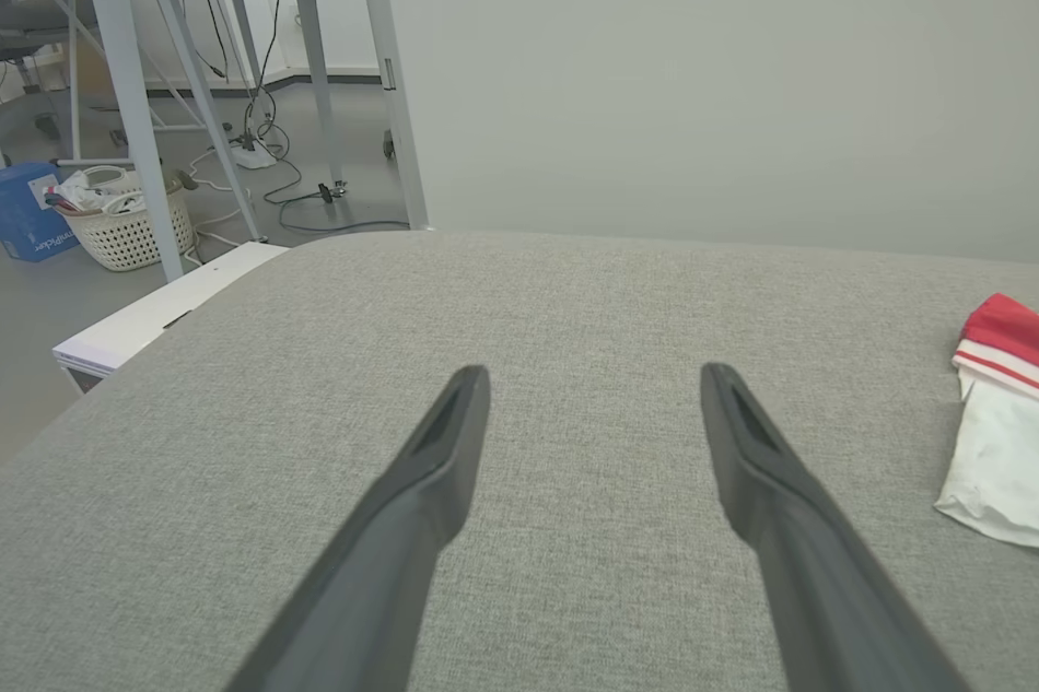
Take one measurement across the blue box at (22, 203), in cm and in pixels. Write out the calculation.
Physical span ≈ 20.7 cm
Opposite edges: (9, 167), (42, 259)
Apparent span = √((42 - 9)² + (259 - 167)²) = 98 px
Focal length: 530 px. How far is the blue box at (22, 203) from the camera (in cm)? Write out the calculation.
Distance from the camera = focal length · physical span / apparent span = 530 · 20.7 / 98 = 111.9 cm
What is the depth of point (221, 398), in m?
0.282
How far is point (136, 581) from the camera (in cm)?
19.8
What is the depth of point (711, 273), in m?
0.378
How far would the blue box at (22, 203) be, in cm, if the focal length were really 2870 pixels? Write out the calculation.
Distance from the camera = focal length · physical span / apparent span = 2870 · 20.7 / 98 = 606.2 cm
